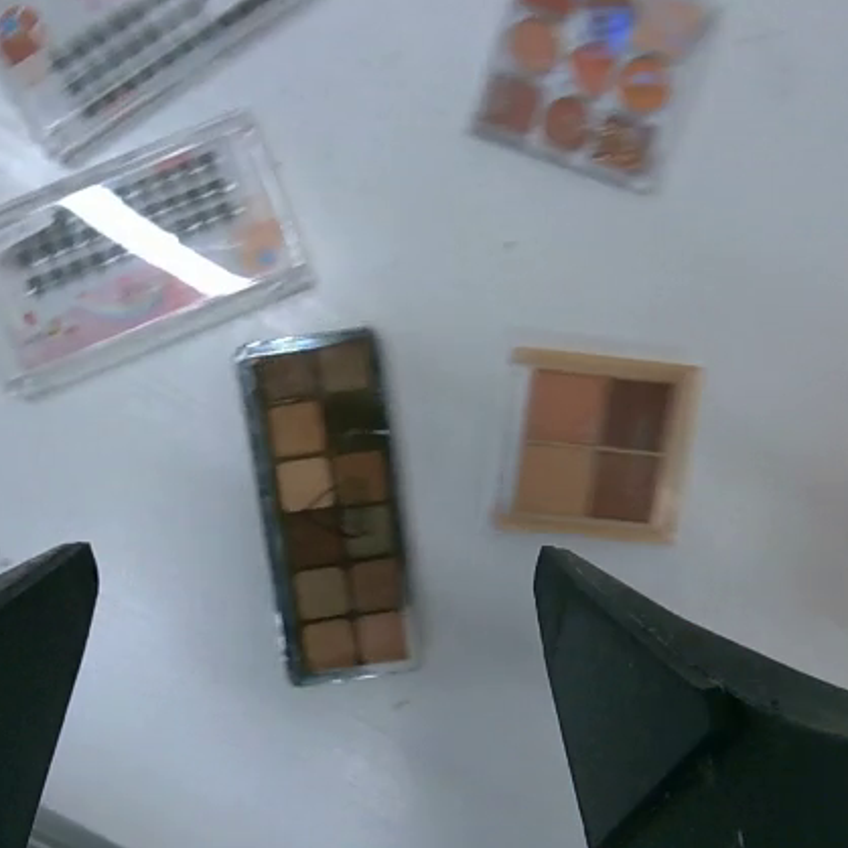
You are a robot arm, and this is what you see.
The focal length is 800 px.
1. which way to slide the brown palette at (597,463) so it lines up with the gripper, left or right in the photo?
Left.
2. gripper goes 5.9 centimeters forward, fingertips past the brown palette at (597,463)? (yes/no)
No.
3. Relative to the brown palette at (597,463), which way is the long eyeshadow palette at (313,388) in the photo: right or left?
Left.
4. Would the fingertips stop short of the long eyeshadow palette at (313,388) with the gripper advancing 6 centimeters? (yes/no)
Yes.
